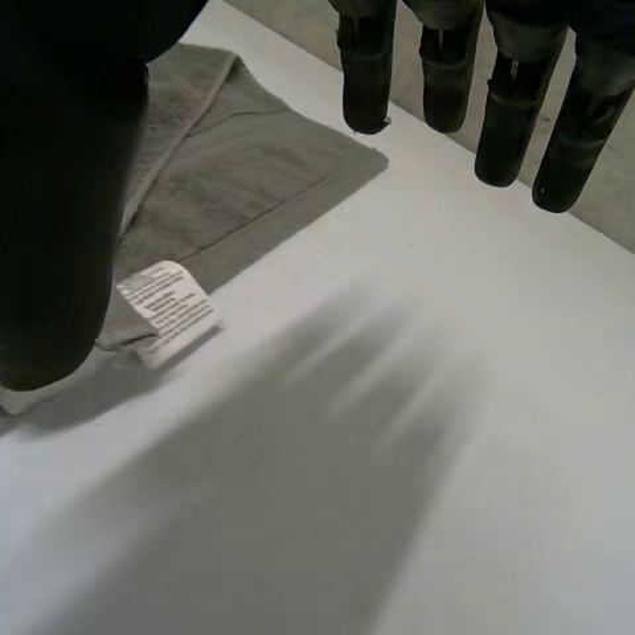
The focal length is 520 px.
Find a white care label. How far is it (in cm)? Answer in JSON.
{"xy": [166, 294], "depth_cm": 21.2}
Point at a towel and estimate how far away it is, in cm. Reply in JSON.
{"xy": [233, 172], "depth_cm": 33.6}
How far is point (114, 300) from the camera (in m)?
0.193
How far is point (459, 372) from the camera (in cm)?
27.8
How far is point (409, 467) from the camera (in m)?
0.214
